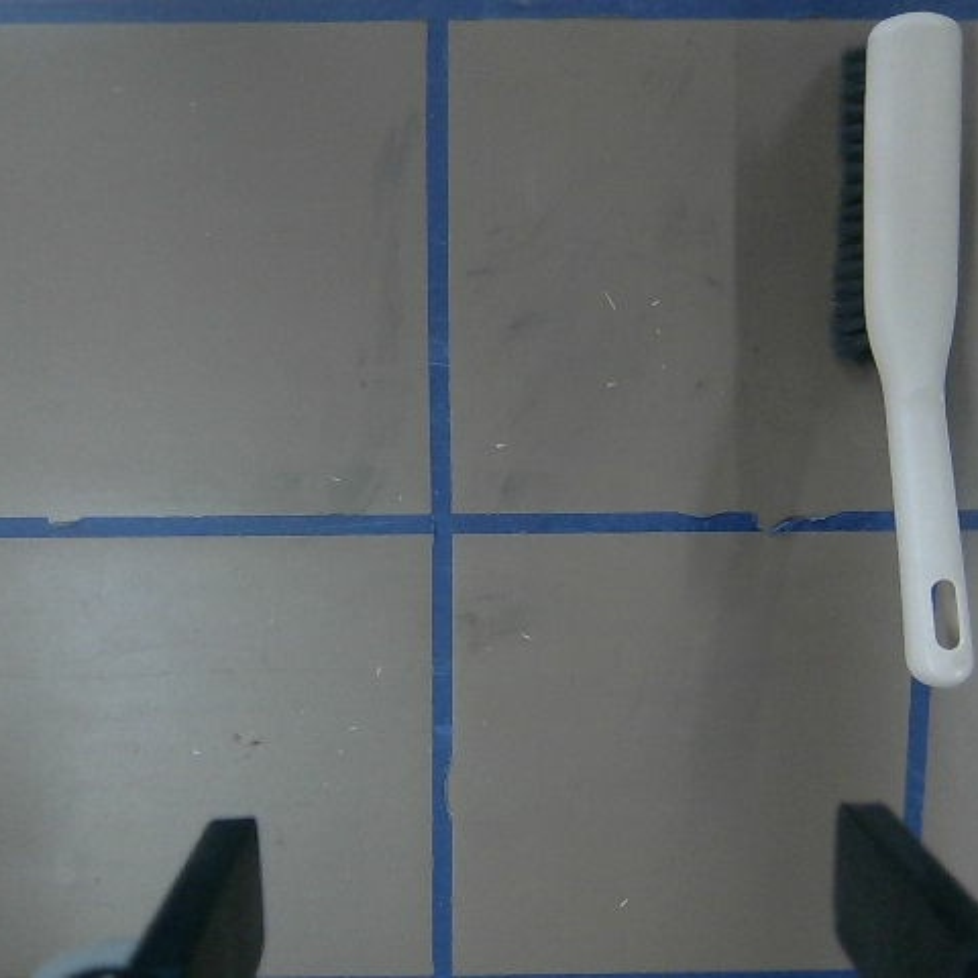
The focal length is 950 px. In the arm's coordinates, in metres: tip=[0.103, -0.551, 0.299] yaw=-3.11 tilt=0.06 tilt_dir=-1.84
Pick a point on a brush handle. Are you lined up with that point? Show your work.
Brush handle: pixel (911, 56)
Going straight down, the gripper lands at: (490, 582)
Error right in the image ≈ 0.175 m
Error up in the image ≈ 0.221 m
Image right, in the arm's axes = (cos(yaw), sin(yaw)) = (cos(-3.11), sin(-3.11)) = (-1.000, -0.032)
Image up, in the arm's axes = (-sin(yaw), cos(yaw)) = (0.032, -1.000)
Move = error right · image right + error up · image up = 0.175 · (-1.000, -0.032) + 0.221 · (0.032, -1.000) = (-0.168, -0.227) m
Goal = tip + move = (0.103, -0.551) + (-0.168, -0.227) = (-0.065, -0.778) m
Length of the move = √((-0.168)² + (-0.227)²) = 0.282 m
Lined up (within 0.02 m)? 0.282 ≥ 0.02, so no
